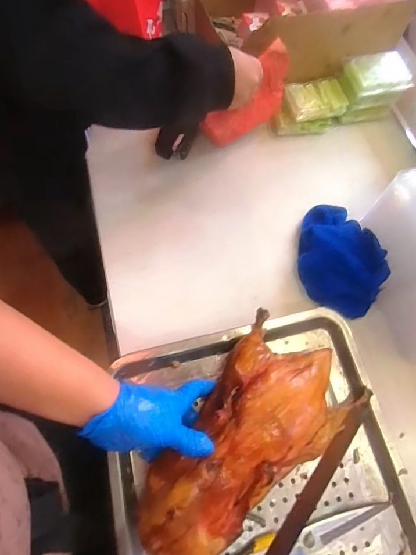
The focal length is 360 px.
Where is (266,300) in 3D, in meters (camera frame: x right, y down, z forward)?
(0.091, 0.034, 0.570)

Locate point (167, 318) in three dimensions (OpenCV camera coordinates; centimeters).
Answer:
(-6.1, 6.0, 56.5)

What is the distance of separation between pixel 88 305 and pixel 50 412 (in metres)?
1.031

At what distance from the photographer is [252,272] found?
586mm

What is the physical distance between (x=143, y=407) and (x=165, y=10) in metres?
0.845

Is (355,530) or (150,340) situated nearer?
(355,530)

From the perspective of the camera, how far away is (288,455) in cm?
40.5

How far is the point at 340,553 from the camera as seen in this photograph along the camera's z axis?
0.448 m

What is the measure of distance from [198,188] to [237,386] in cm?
34.2

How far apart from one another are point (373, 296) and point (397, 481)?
227mm

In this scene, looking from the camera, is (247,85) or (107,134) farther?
(107,134)

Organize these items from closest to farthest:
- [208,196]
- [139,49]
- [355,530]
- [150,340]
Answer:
[139,49]
[355,530]
[150,340]
[208,196]

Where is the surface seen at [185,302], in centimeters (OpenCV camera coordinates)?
(-3.5, 3.7, 57.5)

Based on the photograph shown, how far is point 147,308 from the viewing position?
569mm

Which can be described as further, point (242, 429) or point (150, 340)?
point (150, 340)

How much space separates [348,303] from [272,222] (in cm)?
18.0

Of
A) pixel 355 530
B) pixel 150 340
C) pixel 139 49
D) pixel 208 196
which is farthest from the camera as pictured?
pixel 208 196

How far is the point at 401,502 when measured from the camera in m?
0.456

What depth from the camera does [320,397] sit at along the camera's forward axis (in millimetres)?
432

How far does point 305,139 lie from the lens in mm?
656

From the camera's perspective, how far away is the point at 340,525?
1.478ft

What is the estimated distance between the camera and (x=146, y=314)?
56.6 centimetres

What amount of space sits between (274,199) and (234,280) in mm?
162
